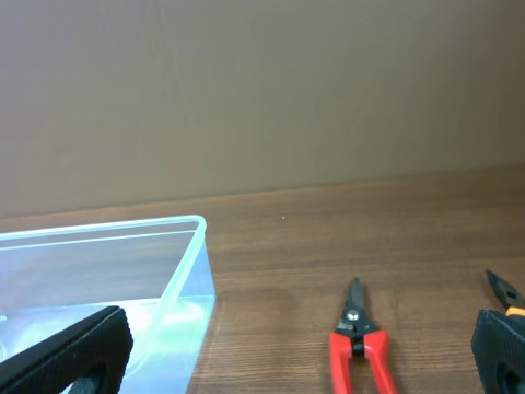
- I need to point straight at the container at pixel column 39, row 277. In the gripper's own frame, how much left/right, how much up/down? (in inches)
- 11 in left; 6 in down.
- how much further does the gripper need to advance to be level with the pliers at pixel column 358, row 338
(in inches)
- About 6 in.
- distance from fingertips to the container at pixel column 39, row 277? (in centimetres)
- About 40 cm.
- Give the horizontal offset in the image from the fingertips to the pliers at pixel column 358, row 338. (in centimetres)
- 5 cm right.
